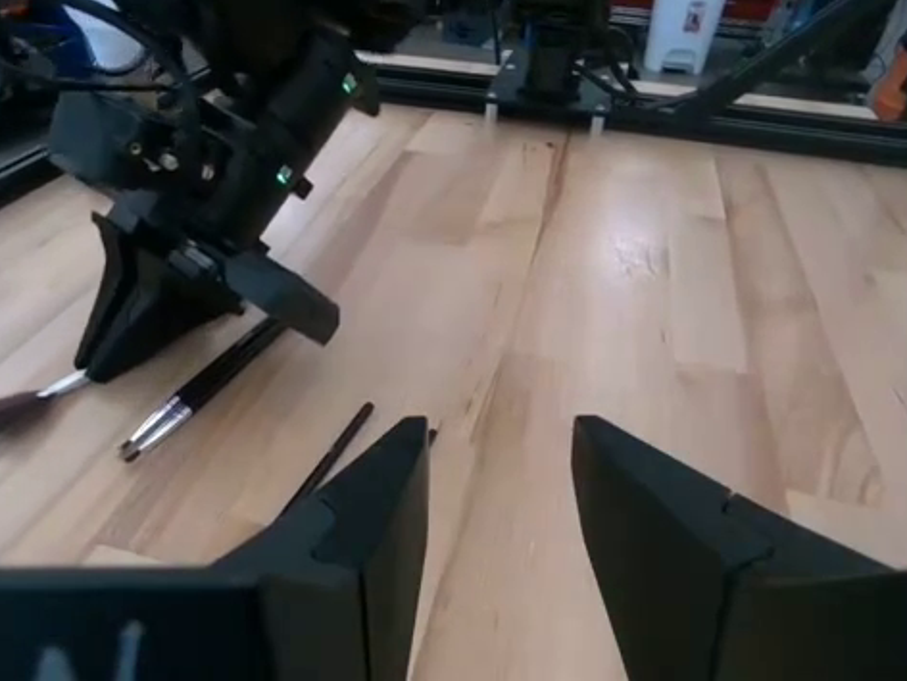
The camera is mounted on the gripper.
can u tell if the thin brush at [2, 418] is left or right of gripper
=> Left.
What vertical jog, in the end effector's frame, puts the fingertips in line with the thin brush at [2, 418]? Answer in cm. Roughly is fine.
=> 8 cm down.
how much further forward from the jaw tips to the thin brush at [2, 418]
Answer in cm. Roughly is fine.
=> 16 cm.
